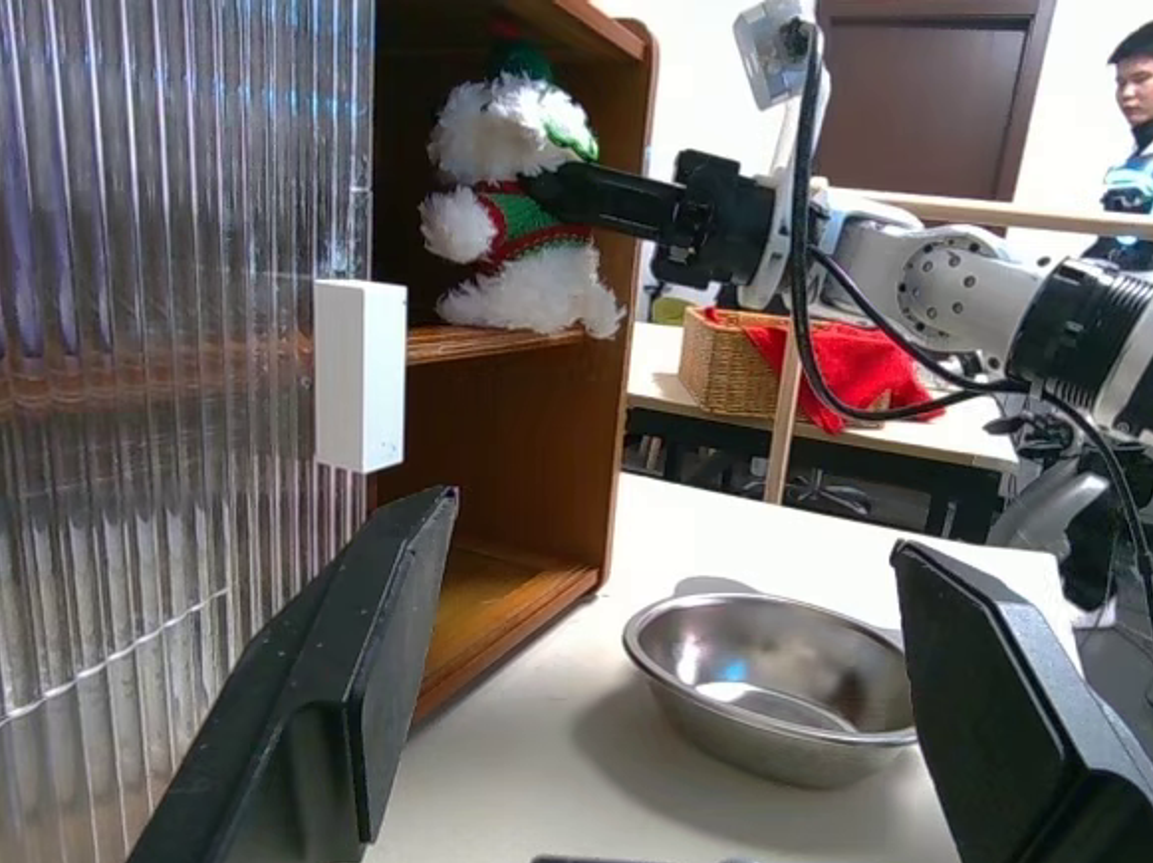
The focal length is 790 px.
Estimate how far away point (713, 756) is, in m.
0.354
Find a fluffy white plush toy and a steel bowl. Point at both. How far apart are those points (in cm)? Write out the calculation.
Fluffy white plush toy: at (505, 129), depth ~ 33.8 cm
Steel bowl: at (786, 689), depth ~ 40.7 cm
Offset across the image ~ 29.5 cm
Depth offset = 40.7 - 33.8 = 6.9 cm
Total distance = sqrt(offset across the image**2 + depth offset**2) = sqrt(29.5**2 + 6.9**2) = 30.3 cm
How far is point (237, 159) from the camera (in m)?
0.211
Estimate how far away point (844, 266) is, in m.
0.371
